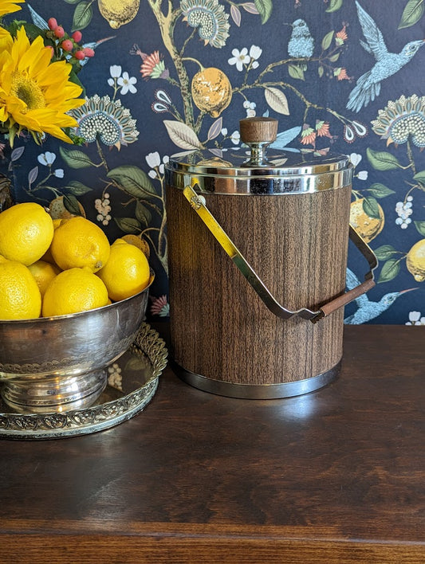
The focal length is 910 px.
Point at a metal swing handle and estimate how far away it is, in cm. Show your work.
Pixel: (257, 281)
Edges: (182, 192), (355, 299)
Size in pixels = √((355 − 182)² + (299 − 192)²) = 203 px
Actual size ≈ 20.8 cm
Distance = focal length × actual size / size in pixels = 910 × 20.8 / 203 = 93.2 cm
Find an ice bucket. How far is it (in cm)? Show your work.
Pixel: (259, 266)
Edges: (259, 118), (259, 397)
Size in pixels = 397 − 118 = 279 px
Actual size ≈ 29.6 cm
Distance = focal length × actual size / size in pixels = 910 × 29.6 / 279 = 96.5 cm
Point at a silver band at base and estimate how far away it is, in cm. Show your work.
Pixel: (257, 388)
Edges: (179, 377), (328, 383)
Size in pixels = √((328 − 179)² + (383 − 377)²) = 149 px
Actual size ≈ 16.5 cm
Distance = focal length × actual size / size in pixels = 910 × 16.5 / 149 = 100.8 cm
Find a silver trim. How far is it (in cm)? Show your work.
Pixel: (261, 182)
Edges: (167, 183), (350, 182)
Size in pixels = √((350 − 167)² + (183 − 182)²) = 183 px
Actual size ≈ 18.6 cm
Distance = focal length × actual size / size in pixels = 910 × 18.6 / 183 = 92.5 cm
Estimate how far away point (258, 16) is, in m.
1.11
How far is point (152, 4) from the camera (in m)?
1.11
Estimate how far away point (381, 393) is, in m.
1.02
